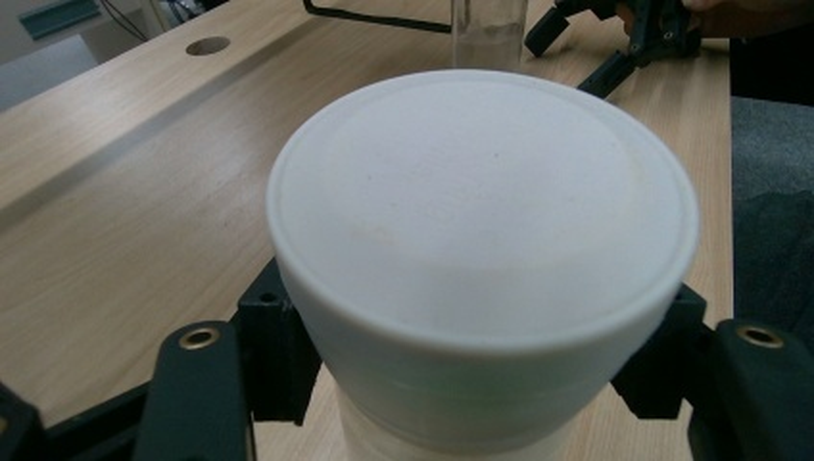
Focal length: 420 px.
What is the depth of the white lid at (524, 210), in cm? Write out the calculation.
Actual span: about 6.5 cm
Edges: (267, 210), (695, 210)
Apparent span = 695 - 267 = 428 px
Distance from the camera = focal length * actual span / apparent span = 420 * 6.5 / 428 = 6.4 cm
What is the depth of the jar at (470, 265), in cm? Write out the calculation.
Actual span: about 5.6 cm
Edges: (279, 265), (688, 265)
Apparent span = 688 - 279 = 409 px
Distance from the camera = focal length * actual span / apparent span = 420 * 5.6 / 409 = 5.8 cm
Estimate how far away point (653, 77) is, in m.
0.399
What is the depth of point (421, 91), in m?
0.083
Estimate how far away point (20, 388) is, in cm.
20.1
